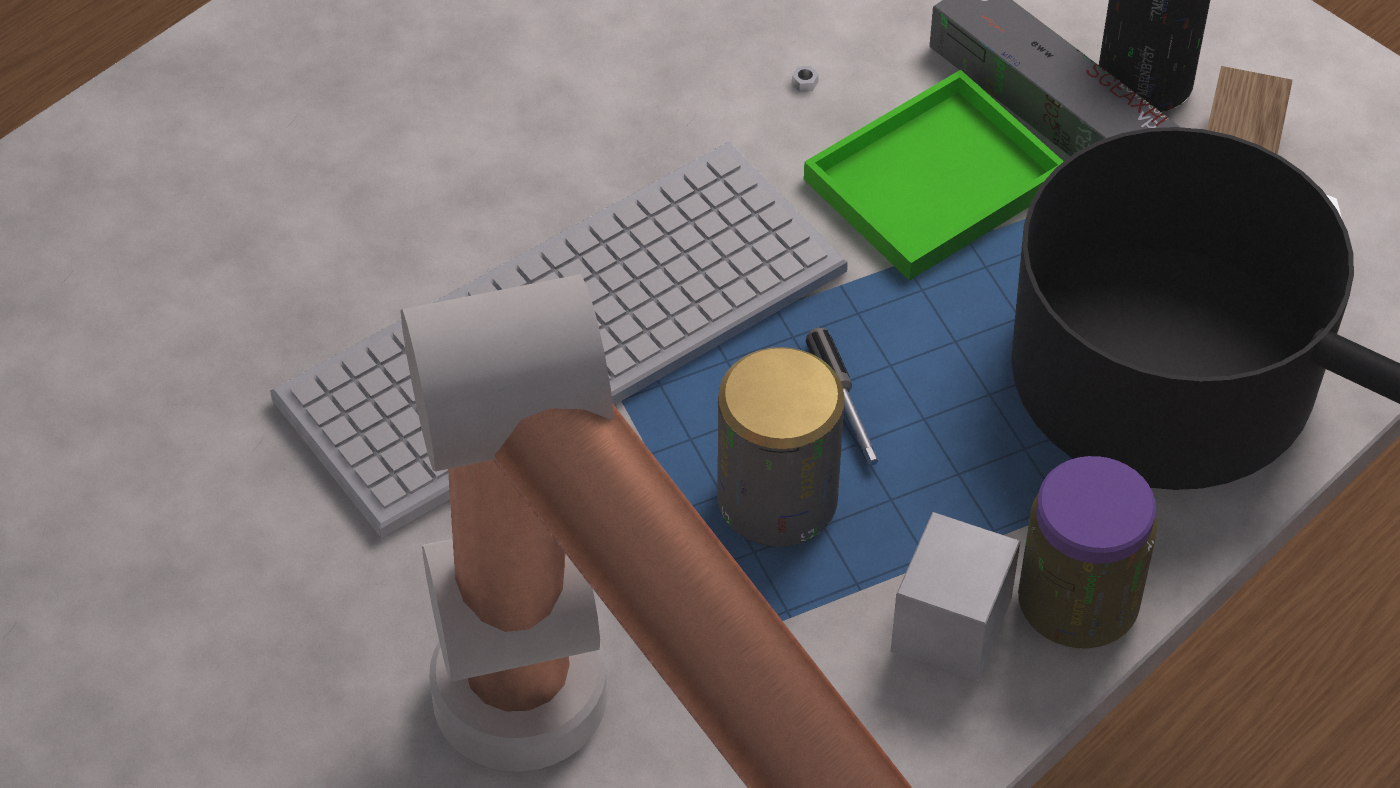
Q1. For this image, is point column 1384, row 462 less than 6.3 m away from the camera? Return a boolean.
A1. True

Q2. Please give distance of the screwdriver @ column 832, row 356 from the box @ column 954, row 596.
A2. 0.23 m

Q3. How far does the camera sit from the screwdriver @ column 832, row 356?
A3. 1.84 m

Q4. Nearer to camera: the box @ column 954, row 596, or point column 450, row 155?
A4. The box @ column 954, row 596

